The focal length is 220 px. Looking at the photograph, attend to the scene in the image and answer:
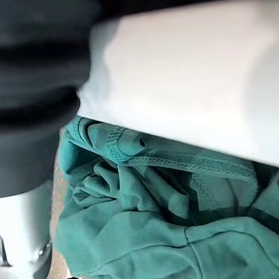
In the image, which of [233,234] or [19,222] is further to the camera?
[233,234]

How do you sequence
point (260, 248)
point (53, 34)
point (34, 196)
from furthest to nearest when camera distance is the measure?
point (260, 248)
point (34, 196)
point (53, 34)

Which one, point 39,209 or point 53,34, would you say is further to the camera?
point 39,209

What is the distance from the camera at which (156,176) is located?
0.132 metres

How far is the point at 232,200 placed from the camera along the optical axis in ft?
0.394

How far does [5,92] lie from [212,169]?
0.335ft

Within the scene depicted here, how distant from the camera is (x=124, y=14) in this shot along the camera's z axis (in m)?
0.062

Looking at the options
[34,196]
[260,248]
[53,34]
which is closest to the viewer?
[53,34]

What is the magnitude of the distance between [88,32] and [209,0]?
68 millimetres

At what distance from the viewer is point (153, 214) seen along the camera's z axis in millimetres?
127

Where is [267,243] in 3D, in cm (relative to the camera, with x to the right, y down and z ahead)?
(5.9, 4.8, 10.3)

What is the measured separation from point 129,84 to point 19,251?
74 millimetres

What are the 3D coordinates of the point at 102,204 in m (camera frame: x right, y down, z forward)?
(-0.025, 0.045, 0.154)

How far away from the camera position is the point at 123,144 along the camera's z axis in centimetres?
12.5

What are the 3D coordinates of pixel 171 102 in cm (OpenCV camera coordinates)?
(0.8, -0.9, 5.5)

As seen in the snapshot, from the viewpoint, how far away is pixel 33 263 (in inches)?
3.60

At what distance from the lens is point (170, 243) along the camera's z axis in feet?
0.394

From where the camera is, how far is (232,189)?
0.394ft

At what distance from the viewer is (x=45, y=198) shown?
0.255 ft

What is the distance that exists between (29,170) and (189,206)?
0.093 m

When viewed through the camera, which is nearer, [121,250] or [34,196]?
[34,196]

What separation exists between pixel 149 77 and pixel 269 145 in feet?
0.106

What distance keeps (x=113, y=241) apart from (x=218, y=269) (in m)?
0.059
